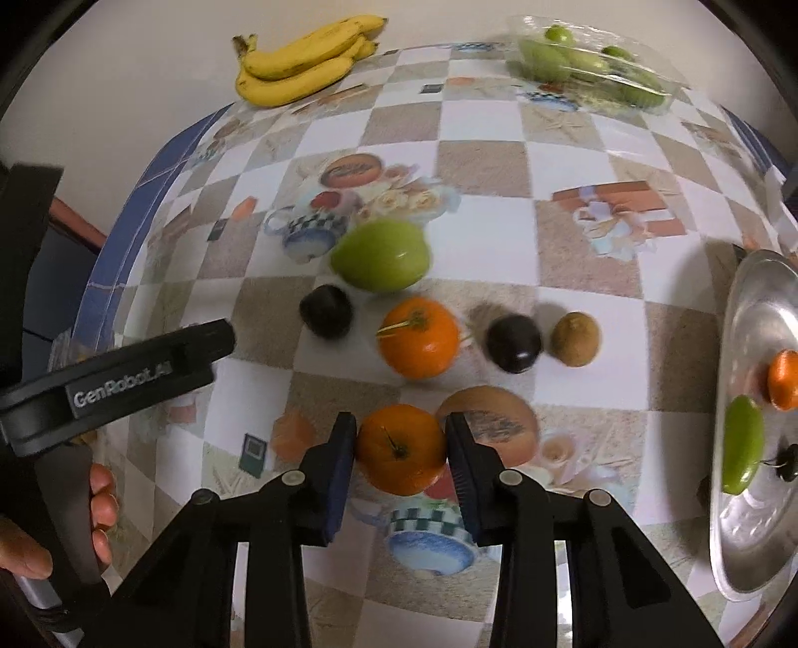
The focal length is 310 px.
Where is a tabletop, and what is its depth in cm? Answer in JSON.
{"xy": [489, 234], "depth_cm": 16.1}
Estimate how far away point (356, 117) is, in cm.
22.5
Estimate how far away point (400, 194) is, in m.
0.18
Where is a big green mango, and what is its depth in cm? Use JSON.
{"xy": [381, 254], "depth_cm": 13.9}
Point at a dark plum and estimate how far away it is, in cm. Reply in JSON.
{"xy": [327, 309], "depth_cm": 15.1}
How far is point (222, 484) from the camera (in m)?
0.16
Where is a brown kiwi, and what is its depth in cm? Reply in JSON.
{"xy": [575, 339], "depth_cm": 11.6}
